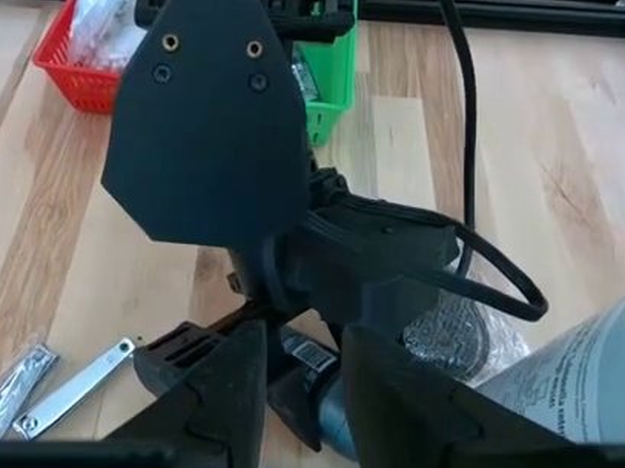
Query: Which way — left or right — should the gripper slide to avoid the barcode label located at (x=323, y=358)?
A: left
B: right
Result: A
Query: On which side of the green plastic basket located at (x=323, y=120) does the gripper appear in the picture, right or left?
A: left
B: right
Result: A
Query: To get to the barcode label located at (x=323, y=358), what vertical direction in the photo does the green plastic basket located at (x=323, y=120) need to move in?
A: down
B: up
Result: A
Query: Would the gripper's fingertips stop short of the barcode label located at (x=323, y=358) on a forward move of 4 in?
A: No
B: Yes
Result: B
